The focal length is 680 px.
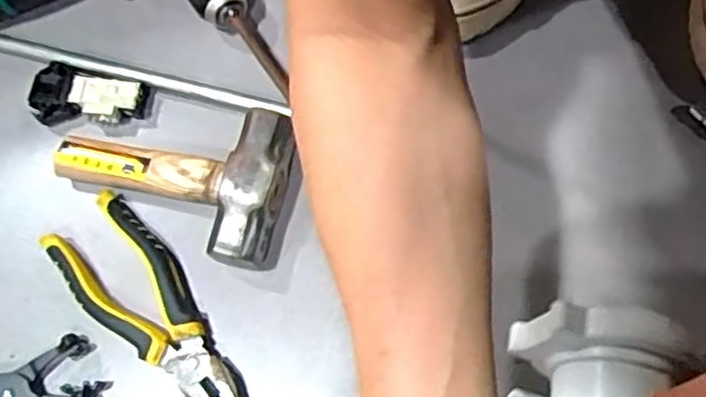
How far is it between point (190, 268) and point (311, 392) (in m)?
0.12

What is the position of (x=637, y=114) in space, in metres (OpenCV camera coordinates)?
(0.215, -0.063, 0.498)

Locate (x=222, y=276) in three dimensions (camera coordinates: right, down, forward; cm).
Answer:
(-9.1, 5.6, 48.6)

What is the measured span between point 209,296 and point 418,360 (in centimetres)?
22.3

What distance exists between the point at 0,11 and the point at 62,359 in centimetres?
27.0

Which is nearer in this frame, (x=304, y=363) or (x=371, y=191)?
(x=371, y=191)

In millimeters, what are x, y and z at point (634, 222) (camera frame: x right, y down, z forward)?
(202, 17, 469)

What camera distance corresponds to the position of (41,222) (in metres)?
0.51

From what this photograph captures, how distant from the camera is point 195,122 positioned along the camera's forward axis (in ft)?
1.76

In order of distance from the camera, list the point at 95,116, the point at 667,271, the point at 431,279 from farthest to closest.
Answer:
the point at 95,116 > the point at 667,271 > the point at 431,279

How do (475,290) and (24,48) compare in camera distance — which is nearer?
(475,290)

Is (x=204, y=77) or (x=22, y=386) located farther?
(x=204, y=77)

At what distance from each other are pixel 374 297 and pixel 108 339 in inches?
10.23

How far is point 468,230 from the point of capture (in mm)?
306

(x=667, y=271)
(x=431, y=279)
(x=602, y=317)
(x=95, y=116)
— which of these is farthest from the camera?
(x=95, y=116)

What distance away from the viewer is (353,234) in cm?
30.3

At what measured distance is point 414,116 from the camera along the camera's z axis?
29.9cm

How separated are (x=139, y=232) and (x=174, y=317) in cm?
6.7

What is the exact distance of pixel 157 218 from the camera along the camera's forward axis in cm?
49.7

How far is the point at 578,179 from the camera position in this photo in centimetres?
48.8

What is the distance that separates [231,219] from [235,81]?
0.417ft

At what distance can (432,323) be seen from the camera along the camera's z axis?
0.968 ft

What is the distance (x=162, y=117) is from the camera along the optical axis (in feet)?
1.75
